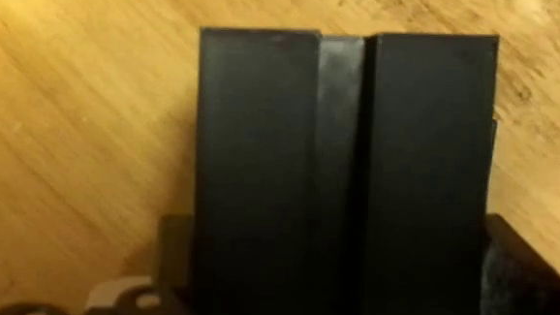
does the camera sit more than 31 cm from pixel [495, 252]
nope
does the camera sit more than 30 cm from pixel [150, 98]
nope
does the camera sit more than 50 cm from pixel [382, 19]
nope
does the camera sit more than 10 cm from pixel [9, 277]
yep
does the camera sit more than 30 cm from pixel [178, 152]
nope
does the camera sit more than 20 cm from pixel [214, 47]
nope
